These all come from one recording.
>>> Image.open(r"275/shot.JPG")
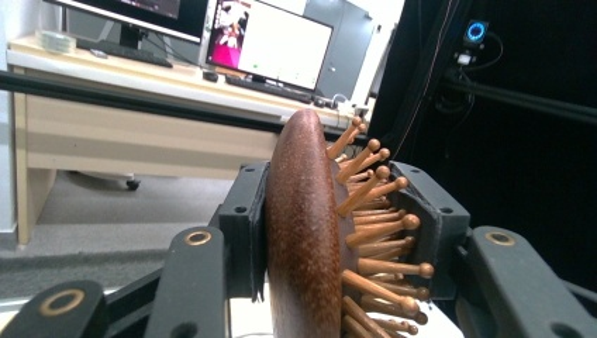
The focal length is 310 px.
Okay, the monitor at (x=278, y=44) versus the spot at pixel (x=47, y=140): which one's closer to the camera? That's the spot at pixel (x=47, y=140).
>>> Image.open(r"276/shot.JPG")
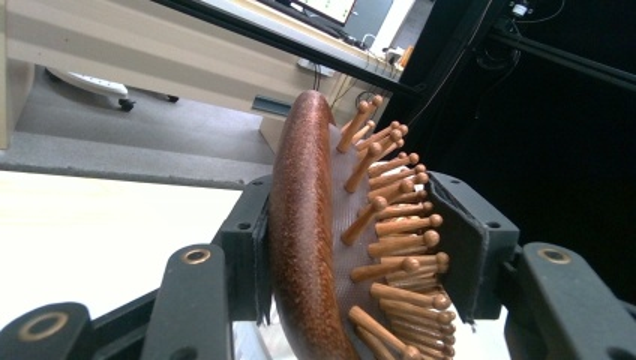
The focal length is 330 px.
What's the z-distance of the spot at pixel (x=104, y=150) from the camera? Roughly 128.0 centimetres from the viewpoint.
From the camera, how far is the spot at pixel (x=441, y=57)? Depth: 126.0 centimetres.
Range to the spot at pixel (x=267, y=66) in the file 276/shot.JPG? Approximately 130.2 centimetres.
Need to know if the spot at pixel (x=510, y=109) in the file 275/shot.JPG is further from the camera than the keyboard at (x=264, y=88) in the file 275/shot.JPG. no
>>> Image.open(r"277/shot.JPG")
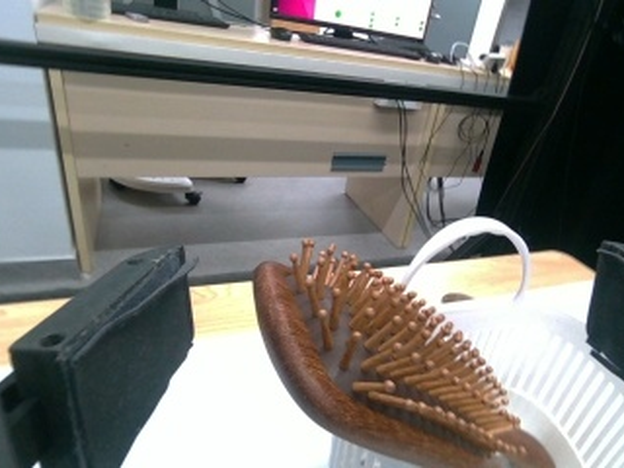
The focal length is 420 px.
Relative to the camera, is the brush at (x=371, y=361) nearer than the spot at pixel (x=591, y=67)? yes
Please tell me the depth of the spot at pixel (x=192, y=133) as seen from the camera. Its depth is about 128.0 centimetres.
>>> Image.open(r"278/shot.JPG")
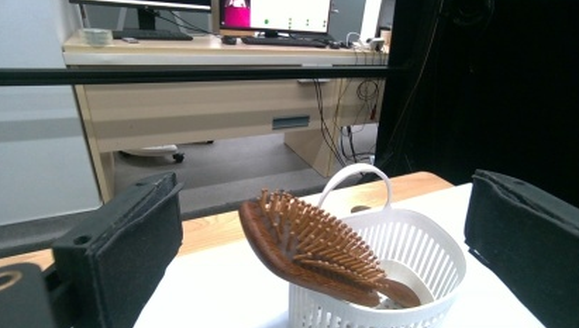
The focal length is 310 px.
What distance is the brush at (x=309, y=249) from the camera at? 19.3 centimetres from the camera.
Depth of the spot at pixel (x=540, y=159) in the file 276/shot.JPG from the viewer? Somewhere near 115.0 centimetres.
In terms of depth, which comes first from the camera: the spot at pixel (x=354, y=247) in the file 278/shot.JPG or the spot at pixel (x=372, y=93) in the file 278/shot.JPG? It's the spot at pixel (x=354, y=247) in the file 278/shot.JPG.
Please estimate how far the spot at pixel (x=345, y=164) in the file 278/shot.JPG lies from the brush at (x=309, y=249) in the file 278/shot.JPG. About 166.9 centimetres.
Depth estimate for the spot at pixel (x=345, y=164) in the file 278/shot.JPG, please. I'd estimate 183.0 centimetres.
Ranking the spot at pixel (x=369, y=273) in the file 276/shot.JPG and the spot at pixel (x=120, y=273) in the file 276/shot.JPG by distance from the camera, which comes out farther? The spot at pixel (x=120, y=273) in the file 276/shot.JPG sits farther back.
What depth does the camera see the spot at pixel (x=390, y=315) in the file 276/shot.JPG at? The camera is 8.5 centimetres from the spot at pixel (x=390, y=315) in the file 276/shot.JPG.
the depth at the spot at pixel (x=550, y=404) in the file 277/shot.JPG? About 26.0 centimetres from the camera.
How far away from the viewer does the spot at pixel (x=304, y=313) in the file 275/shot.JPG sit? Its depth is about 6.9 centimetres.
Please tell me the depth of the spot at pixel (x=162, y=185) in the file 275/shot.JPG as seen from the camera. That's 183.1 centimetres.
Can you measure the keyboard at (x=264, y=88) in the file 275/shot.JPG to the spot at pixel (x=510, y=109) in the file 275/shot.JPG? Somewhere around 103.6 centimetres.
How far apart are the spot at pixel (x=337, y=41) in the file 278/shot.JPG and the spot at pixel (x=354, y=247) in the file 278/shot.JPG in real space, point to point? ~165.4 centimetres
